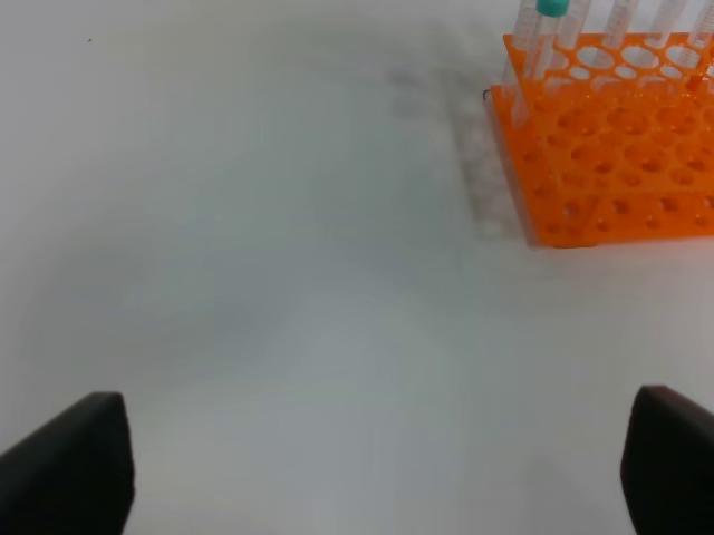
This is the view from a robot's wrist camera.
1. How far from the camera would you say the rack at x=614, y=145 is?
0.389 metres
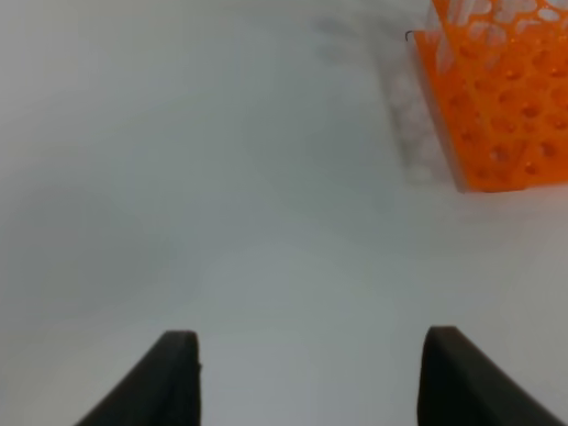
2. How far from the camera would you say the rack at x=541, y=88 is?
0.380 metres
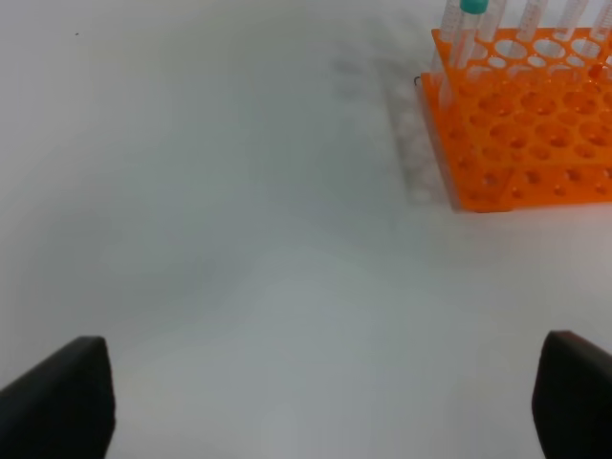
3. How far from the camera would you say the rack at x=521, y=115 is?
0.390 metres
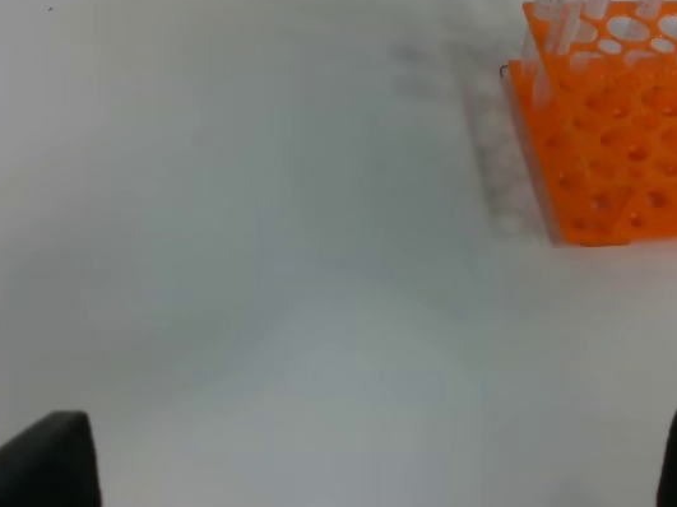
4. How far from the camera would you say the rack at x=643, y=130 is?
0.383 metres
